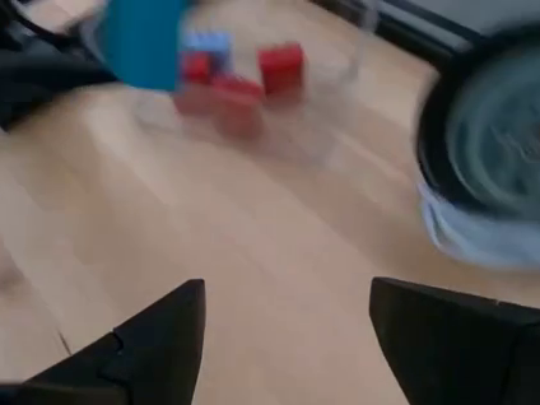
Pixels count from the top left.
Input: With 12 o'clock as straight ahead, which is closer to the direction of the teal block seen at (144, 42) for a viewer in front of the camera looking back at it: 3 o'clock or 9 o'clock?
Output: 3 o'clock
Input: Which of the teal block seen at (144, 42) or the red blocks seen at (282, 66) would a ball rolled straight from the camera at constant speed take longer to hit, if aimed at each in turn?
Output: the red blocks
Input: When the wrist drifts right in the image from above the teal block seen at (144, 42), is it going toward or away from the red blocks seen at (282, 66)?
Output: toward
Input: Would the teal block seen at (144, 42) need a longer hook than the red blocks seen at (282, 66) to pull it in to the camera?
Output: no
